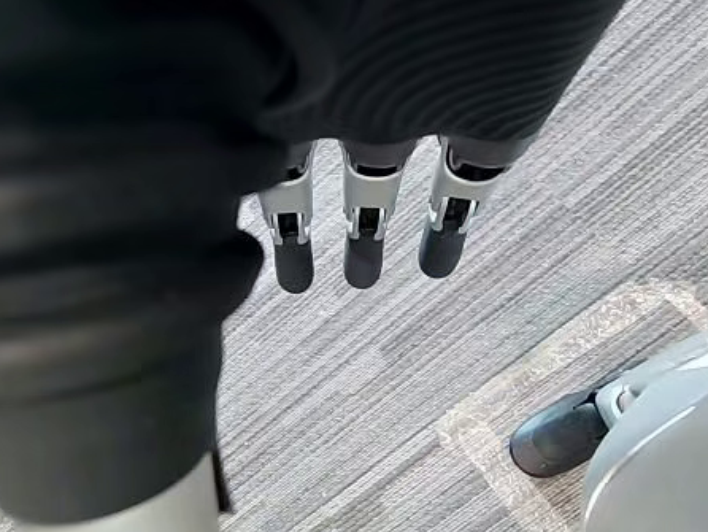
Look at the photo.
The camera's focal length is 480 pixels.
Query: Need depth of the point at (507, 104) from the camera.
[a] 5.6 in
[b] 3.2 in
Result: [b]
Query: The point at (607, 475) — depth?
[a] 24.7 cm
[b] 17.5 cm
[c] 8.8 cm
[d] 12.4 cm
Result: [b]
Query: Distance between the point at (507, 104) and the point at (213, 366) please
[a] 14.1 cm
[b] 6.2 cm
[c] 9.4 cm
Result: [b]
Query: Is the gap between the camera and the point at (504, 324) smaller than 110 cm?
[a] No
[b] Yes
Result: [b]
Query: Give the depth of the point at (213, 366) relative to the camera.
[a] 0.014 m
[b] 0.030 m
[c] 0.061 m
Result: [c]
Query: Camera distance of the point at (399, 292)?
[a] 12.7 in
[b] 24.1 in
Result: [b]
